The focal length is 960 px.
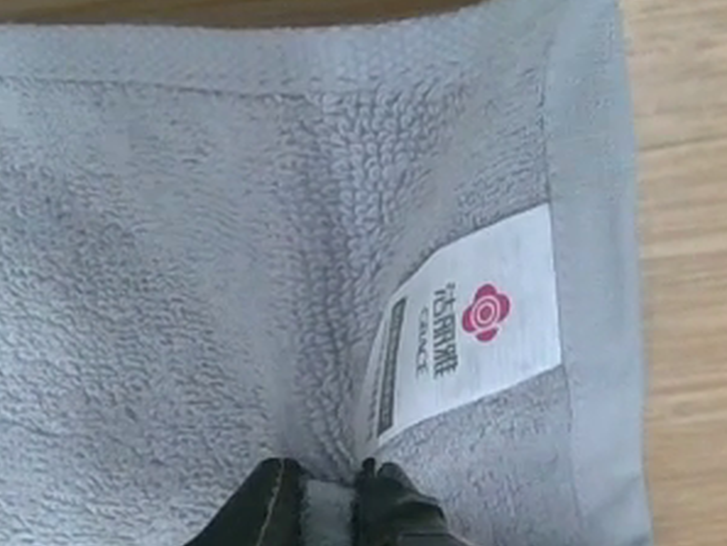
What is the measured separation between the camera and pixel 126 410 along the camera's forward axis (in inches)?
6.88

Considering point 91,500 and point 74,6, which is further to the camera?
point 91,500

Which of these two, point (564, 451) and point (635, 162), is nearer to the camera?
point (635, 162)

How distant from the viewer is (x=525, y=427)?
0.18 metres

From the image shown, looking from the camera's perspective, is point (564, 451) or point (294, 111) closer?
point (294, 111)

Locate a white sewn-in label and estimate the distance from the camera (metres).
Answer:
[468,326], 0.172 metres

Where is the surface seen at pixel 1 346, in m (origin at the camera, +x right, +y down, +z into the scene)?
(-0.064, 0.013, 0.168)

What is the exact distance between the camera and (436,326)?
0.560 feet

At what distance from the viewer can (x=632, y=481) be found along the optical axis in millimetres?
190

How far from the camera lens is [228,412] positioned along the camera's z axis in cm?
17.6

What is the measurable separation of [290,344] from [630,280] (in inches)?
2.43

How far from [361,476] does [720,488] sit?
8.2cm

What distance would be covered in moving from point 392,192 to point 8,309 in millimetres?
69

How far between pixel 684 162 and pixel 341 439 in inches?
3.07

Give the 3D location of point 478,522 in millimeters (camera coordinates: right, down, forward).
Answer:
(23, 50, 188)

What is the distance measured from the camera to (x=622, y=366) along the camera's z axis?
0.18 meters

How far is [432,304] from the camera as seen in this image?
0.555 feet

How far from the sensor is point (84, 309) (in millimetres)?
167
